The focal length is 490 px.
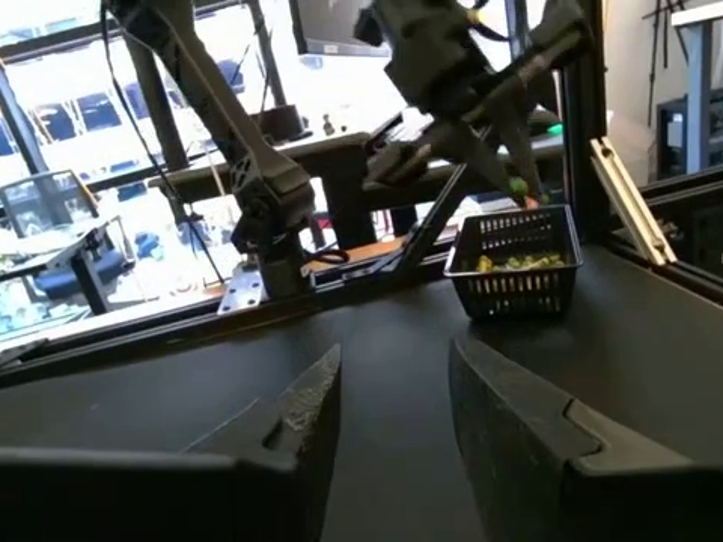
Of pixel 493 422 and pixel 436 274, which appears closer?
pixel 493 422

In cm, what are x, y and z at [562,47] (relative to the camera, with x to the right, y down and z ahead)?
(15.3, -17.1, 37.8)

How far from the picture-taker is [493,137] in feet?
1.273

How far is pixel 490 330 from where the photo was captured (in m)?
0.433

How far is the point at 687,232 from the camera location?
0.583m

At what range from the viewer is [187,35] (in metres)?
0.488

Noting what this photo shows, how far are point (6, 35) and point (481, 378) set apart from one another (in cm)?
357.7

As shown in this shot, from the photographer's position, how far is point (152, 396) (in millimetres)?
447

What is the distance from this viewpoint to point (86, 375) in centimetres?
51.5

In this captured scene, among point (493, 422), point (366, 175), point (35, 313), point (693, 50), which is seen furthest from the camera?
point (35, 313)

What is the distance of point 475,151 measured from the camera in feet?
1.254

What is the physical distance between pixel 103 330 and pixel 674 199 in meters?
0.700

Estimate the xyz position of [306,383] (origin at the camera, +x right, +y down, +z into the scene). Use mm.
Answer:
(-9, 19, 81)

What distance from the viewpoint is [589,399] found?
32.9 centimetres

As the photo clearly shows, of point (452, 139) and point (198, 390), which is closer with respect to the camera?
point (452, 139)

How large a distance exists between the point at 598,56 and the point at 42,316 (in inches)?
129.66

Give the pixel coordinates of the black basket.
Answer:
[514,264]

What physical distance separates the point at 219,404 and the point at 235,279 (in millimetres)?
257
